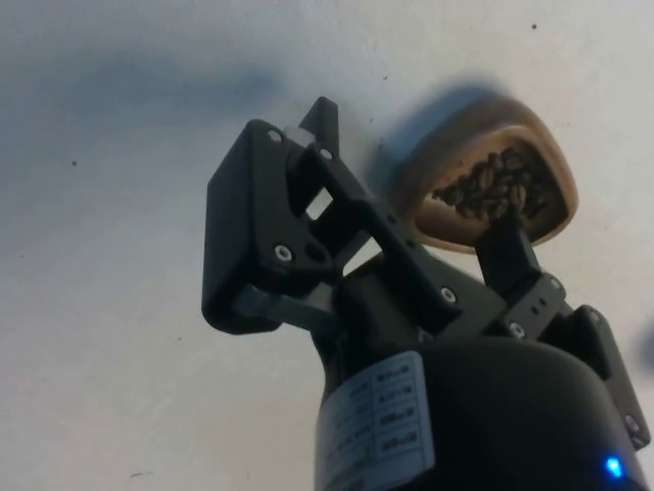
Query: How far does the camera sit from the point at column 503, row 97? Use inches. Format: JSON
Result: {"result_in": 10.5}
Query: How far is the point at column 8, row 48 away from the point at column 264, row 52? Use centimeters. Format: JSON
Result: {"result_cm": 9.0}
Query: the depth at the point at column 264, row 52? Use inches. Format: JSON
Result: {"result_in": 9.3}
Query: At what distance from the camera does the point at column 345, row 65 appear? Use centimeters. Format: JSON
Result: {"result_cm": 24.6}
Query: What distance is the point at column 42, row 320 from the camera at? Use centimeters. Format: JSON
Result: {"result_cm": 32.3}
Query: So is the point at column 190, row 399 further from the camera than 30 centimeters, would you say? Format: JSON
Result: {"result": true}
